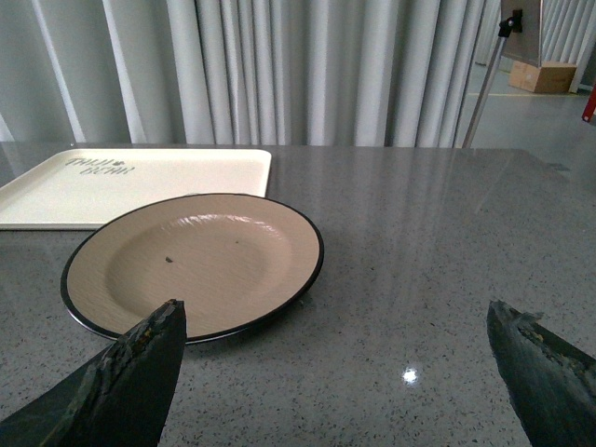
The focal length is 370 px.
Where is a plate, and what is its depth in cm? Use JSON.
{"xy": [311, 245], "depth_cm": 34.3}
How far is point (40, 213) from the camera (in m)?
0.483
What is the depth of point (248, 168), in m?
0.623
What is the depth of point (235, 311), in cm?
29.4
